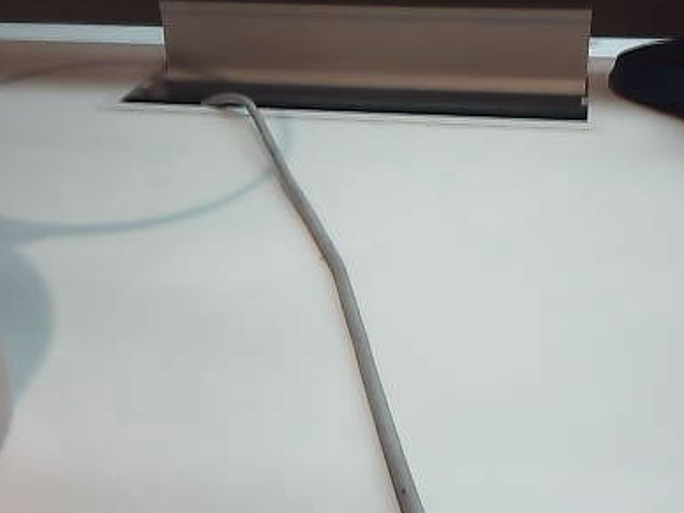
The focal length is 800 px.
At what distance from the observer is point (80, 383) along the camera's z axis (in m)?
0.379

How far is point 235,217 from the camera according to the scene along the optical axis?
1.647 feet

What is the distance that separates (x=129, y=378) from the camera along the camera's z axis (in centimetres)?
37.9

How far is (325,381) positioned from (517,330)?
9.7 centimetres

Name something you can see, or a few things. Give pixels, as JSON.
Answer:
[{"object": "open metal cable hatch", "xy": [372, 46]}, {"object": "grey cable", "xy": [364, 349]}]

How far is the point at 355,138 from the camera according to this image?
1.947ft

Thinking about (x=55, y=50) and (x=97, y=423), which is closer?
(x=97, y=423)

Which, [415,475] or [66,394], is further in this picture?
[66,394]

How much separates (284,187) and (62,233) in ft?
0.440

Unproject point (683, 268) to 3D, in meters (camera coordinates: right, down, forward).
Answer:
(0.184, 0.007, 0.418)

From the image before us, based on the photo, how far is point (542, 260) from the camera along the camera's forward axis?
435 millimetres

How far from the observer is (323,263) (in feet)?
1.474

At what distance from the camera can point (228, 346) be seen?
0.393 m

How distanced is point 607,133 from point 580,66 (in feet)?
0.329

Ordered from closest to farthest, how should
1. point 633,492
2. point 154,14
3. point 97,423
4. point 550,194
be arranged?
point 633,492
point 97,423
point 550,194
point 154,14

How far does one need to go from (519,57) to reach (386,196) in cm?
22.6

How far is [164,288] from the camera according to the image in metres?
0.440

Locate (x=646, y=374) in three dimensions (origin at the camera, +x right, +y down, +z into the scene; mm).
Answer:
(137, 53, 349)
